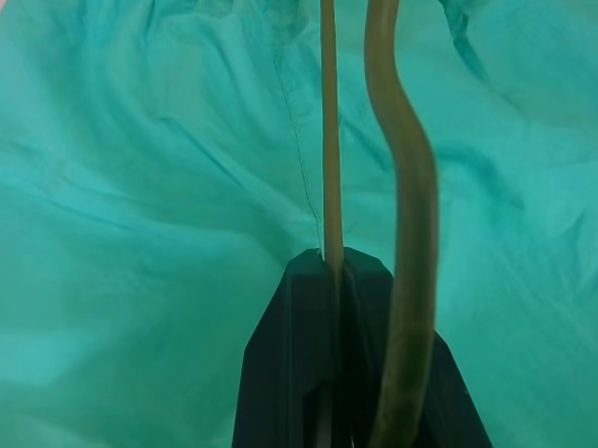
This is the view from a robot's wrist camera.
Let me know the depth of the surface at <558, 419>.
Somewhere near 13.1 cm.
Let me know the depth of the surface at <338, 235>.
Somewhere near 9.9 cm.
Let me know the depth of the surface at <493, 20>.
Somewhere near 18.8 cm.
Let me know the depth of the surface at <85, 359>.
Somewhere near 15.3 cm.
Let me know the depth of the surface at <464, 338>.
Somewhere near 14.2 cm.
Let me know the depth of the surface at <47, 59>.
Somewhere near 19.2 cm.
